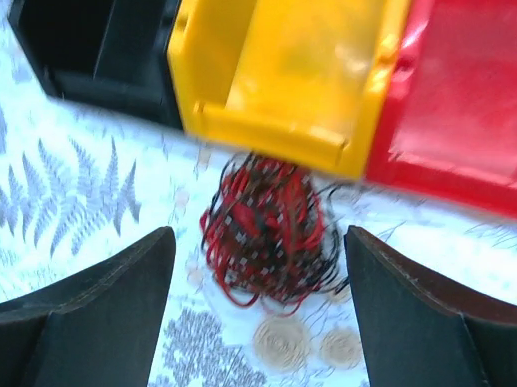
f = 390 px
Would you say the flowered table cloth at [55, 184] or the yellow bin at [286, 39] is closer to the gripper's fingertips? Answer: yellow bin
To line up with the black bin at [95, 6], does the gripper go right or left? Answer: left
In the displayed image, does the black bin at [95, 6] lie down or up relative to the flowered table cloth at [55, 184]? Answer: up
